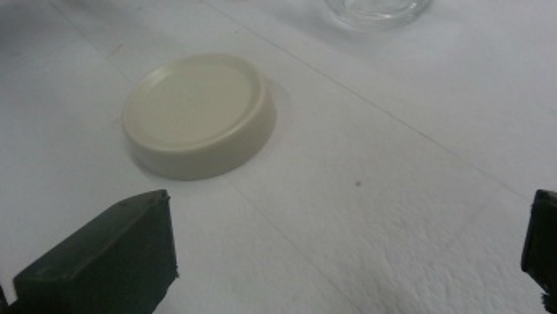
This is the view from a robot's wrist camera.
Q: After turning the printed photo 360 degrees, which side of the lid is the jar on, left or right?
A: Right
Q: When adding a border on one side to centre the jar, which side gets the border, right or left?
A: Right
